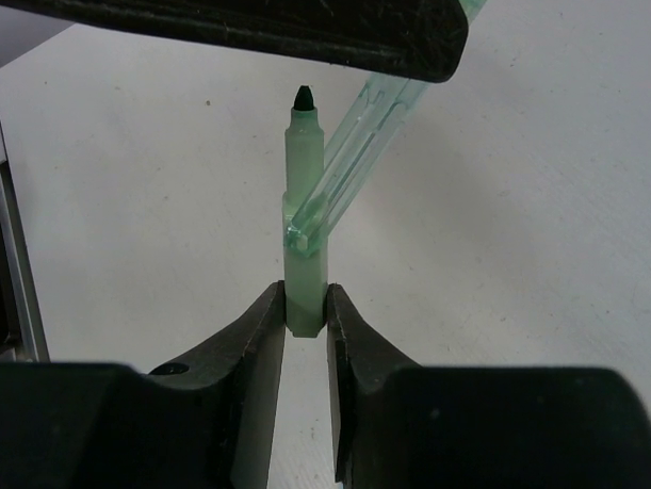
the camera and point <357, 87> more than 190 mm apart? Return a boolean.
True

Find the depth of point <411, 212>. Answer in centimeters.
30.1 cm

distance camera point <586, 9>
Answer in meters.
0.342 m

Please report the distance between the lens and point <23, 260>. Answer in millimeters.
369 mm

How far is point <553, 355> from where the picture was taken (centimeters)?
24.2 cm

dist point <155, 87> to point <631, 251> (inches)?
17.1 in

